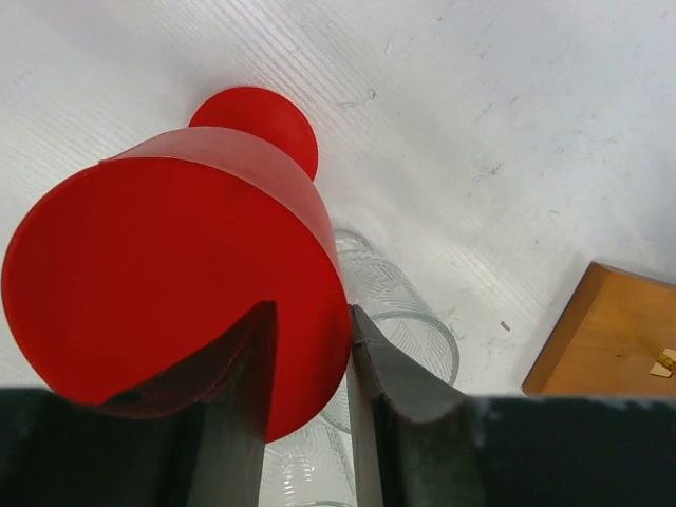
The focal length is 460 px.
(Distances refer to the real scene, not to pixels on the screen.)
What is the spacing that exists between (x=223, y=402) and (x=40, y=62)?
23.0cm

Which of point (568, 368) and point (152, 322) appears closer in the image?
point (152, 322)

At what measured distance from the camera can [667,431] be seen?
0.106 feet

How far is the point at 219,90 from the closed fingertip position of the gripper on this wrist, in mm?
155

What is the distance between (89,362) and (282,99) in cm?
17.3

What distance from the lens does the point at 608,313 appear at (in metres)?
0.344

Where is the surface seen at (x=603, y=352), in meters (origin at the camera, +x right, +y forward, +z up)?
(0.207, 0.358, -0.077)

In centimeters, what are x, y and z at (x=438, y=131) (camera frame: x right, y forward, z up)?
(6.1, 28.1, 7.4)

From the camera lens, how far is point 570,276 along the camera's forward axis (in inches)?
13.65

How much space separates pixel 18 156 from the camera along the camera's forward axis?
0.237 m

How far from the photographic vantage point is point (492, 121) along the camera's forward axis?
0.286 metres

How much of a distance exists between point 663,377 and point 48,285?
1.480 feet

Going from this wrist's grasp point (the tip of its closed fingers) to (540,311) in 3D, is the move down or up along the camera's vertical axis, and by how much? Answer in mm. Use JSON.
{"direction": "down", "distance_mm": 26}

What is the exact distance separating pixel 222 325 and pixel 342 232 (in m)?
0.176

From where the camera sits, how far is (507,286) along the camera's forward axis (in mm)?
338

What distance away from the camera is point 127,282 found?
12.0 cm

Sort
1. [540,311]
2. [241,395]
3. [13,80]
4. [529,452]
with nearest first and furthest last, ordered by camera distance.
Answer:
1. [529,452]
2. [241,395]
3. [13,80]
4. [540,311]

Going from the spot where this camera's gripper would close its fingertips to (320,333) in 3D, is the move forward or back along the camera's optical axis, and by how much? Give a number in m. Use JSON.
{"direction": "back", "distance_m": 0.019}

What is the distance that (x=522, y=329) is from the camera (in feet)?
1.173

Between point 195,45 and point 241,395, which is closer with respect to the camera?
point 241,395

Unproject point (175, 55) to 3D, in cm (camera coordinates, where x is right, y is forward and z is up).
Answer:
(-8.4, 23.5, 10.3)

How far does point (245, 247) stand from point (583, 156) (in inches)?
10.87

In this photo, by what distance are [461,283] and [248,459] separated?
253 mm

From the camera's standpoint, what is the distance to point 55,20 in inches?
8.59

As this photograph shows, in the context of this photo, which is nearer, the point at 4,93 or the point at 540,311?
the point at 4,93

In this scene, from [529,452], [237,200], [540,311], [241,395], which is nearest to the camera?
[529,452]

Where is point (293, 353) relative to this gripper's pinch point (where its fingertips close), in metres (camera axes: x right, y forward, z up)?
(-0.004, -0.017, -0.010)
